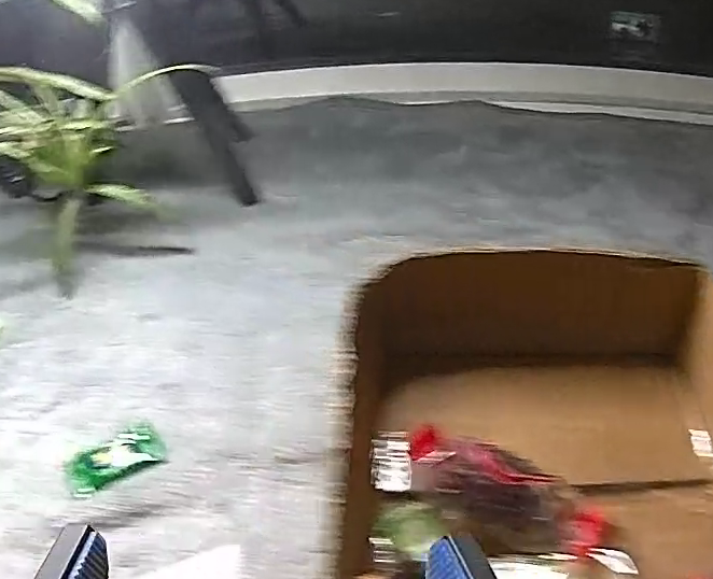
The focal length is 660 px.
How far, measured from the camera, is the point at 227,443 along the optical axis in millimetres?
302

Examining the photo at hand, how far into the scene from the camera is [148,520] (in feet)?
0.895

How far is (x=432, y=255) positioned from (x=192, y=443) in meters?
0.143

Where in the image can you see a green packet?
(115, 457)

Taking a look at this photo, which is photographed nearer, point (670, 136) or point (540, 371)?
point (540, 371)

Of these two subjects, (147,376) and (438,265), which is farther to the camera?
(147,376)

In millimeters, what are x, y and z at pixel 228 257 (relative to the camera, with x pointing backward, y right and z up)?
(-405, -78, 20)

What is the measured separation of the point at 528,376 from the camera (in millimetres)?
313

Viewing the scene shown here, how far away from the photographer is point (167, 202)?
1.499ft

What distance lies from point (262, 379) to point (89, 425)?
0.093m

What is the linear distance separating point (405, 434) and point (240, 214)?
209mm

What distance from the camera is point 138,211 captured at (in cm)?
45.4

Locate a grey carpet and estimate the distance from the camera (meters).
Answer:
(474, 188), 0.441 meters

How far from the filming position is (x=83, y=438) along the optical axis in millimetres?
308

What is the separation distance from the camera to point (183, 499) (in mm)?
281

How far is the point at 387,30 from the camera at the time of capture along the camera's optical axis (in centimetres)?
53.4

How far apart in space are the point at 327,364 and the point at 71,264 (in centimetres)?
20.1

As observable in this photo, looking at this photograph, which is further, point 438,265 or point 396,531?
point 438,265

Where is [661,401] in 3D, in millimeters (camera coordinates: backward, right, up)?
(-295, 149, -50)
